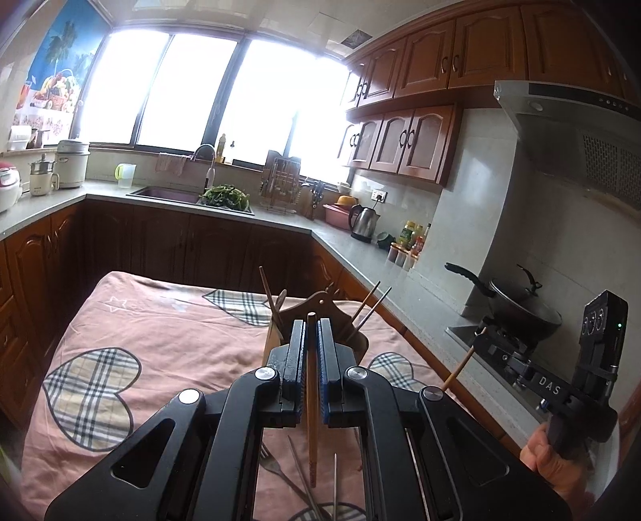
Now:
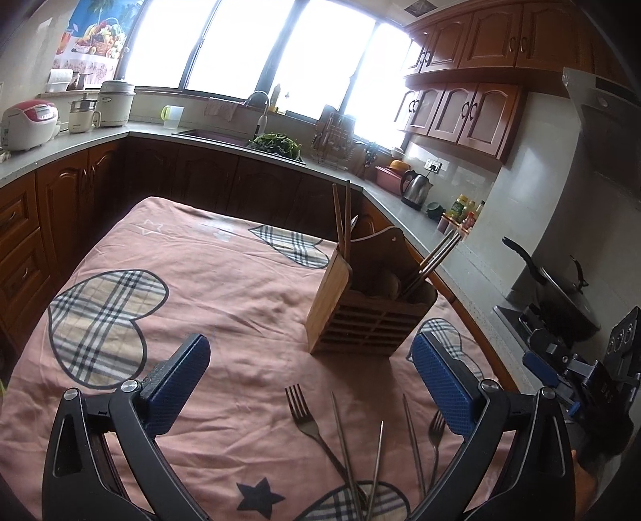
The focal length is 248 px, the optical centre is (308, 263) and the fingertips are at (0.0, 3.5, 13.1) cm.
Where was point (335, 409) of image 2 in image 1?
[292, 448]
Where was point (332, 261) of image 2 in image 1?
[270, 329]
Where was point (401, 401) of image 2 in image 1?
[352, 434]
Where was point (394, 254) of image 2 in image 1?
[324, 315]
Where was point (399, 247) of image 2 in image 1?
[328, 306]
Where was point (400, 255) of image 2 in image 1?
[330, 312]
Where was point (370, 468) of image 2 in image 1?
[330, 493]
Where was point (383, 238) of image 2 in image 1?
[310, 303]
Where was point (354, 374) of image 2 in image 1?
[306, 418]
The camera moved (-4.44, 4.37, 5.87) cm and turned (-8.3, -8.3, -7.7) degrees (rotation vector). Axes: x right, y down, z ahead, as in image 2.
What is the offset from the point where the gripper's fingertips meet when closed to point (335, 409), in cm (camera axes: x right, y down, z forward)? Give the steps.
Match in image 1: (292, 448)
Lens distortion: too large to triangulate
Depth ≈ 25.5 cm
Right of the camera ≈ 3.2 cm
Down from the camera ≈ 17.3 cm
Offset = (right, down, depth) − fingertips = (3.2, 17.3, 25.5) − (0.0, 3.5, 13.1) = (3.2, 13.8, 12.4) cm
Between the fingers? no
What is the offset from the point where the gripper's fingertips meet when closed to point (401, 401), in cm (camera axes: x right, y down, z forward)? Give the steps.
Match in image 1: (352, 434)
Lens distortion: too large to triangulate
Depth ≈ 28.9 cm
Right of the camera ≈ 12.9 cm
Down from the camera ≈ 19.3 cm
Offset = (right, down, depth) − fingertips = (12.9, 19.3, 28.9) − (0.0, 3.5, 13.1) = (12.9, 15.8, 15.8) cm
Between the fingers? no
